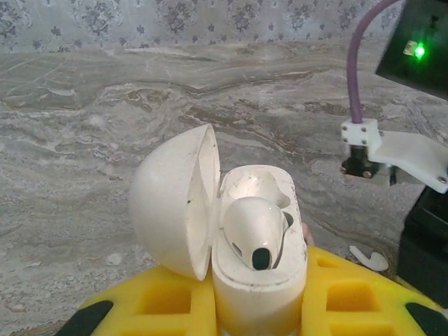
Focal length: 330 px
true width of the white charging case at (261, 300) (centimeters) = 4.5
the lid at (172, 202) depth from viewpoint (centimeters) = 6.3
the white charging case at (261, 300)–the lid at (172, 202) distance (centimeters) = 2.5
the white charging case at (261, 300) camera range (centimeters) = 6.2
